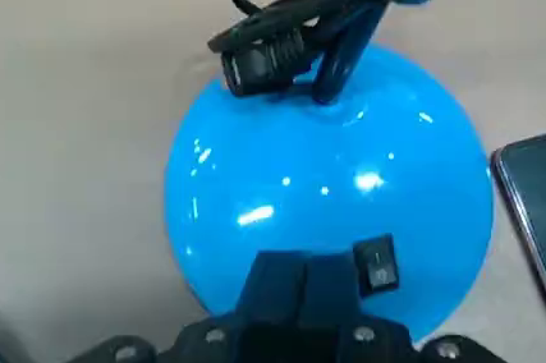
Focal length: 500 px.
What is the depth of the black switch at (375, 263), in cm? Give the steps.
Actual size ≈ 1.9 cm
Opposite edges: (371, 238), (381, 292)
Size in pixels = √((381 - 371)² + (292 - 238)²) = 55 px
Distance from the camera = focal length · actual size / size in pixels = 500 · 1.9 / 55 = 17.3 cm
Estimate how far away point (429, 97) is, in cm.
22.7
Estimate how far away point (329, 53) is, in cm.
16.4
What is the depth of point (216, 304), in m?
0.185
